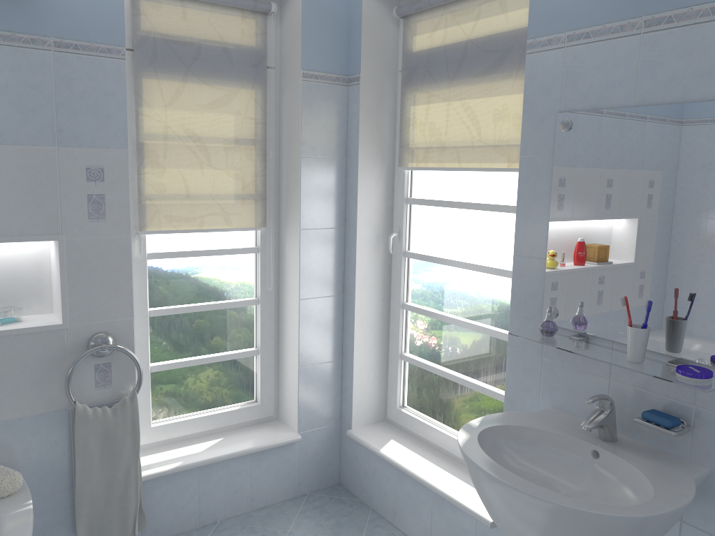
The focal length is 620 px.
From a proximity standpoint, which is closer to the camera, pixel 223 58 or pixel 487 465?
pixel 487 465

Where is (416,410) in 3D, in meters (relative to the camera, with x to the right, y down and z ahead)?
(0.28, 0.69, 2.99)

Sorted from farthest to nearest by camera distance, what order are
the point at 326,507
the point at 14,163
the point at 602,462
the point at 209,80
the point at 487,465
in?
the point at 326,507 > the point at 209,80 > the point at 14,163 > the point at 602,462 > the point at 487,465

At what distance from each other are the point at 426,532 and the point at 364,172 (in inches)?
64.1

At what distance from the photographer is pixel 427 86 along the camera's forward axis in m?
2.72

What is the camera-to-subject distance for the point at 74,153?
2.29 meters

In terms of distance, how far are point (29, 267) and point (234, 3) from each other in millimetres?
1395

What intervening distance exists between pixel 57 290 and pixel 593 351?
1.94 meters

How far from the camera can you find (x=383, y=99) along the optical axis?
292 centimetres

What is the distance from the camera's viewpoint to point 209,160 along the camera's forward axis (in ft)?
9.05

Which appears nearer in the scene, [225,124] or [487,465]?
[487,465]

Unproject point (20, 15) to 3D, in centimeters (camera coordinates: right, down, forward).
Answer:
(-116, -87, 213)

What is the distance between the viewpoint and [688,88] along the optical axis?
163 centimetres

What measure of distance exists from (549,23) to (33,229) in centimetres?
192

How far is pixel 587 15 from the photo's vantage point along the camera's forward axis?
1.86 m

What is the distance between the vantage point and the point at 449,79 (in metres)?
2.61

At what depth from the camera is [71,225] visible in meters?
2.32

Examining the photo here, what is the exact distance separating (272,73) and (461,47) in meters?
0.87

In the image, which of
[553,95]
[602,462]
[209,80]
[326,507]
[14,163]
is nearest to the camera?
[602,462]

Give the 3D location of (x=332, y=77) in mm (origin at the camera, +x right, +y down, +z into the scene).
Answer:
(-114, -882, 2859)

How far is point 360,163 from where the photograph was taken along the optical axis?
9.50ft

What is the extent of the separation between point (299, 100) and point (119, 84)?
0.79 metres
